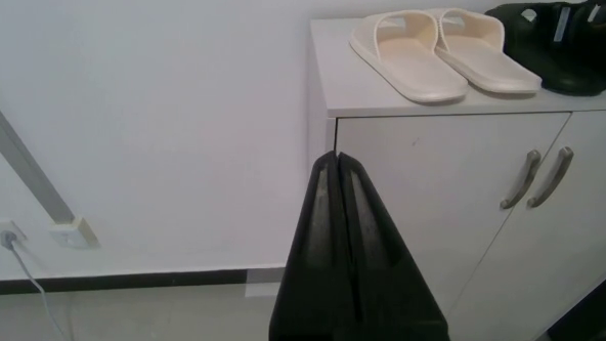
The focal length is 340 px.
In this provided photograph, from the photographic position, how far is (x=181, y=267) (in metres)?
0.797

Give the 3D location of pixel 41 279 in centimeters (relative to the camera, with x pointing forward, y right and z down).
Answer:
(78.1, -61.6, 25.6)

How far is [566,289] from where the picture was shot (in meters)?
0.512

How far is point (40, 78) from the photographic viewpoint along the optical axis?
0.484m

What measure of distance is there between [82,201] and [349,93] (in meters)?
0.593

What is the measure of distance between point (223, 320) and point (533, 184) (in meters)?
0.704

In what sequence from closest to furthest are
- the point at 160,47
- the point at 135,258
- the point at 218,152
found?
the point at 160,47
the point at 218,152
the point at 135,258

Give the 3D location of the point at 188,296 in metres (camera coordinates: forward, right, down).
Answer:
(0.817, -0.282, 0.311)

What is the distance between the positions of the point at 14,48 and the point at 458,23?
0.561 meters

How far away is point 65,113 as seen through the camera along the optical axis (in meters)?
0.521

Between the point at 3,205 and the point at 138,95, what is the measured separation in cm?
38.4

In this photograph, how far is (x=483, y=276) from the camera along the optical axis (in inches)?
18.51

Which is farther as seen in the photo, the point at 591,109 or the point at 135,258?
the point at 135,258

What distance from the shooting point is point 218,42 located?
472mm

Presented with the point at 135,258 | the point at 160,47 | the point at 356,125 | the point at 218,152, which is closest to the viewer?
the point at 356,125

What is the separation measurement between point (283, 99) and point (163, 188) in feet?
0.964

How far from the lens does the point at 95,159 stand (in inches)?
22.76

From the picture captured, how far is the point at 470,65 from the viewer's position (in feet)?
0.988

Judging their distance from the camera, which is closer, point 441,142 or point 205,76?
point 441,142

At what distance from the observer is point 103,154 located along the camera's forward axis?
57.3cm

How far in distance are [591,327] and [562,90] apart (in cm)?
63.2

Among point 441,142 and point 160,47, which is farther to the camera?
point 160,47

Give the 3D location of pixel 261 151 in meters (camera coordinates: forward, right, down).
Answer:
(0.590, -0.073, -0.034)
